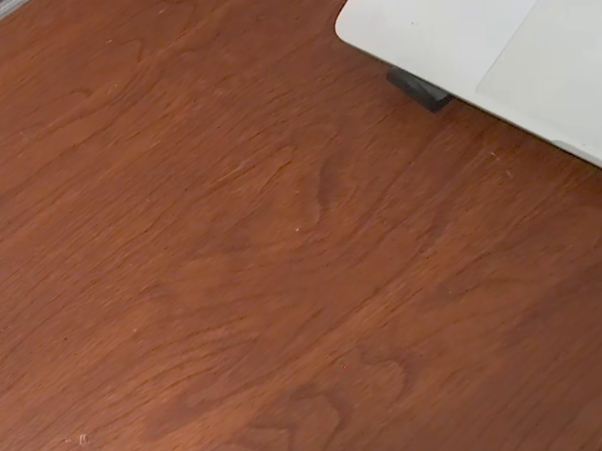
Measured in 3D, the distance from pixel (398, 93) to pixel (253, 110) is 0.080 meters.
From the lens, pixel (180, 305) is about 0.294 meters away.
Measured from the camera, pixel (76, 90) is 0.384 meters away.
The depth of pixel (135, 49) is 0.401 meters.
Pixel (586, 55) appears at a camera distance of 0.330 meters.
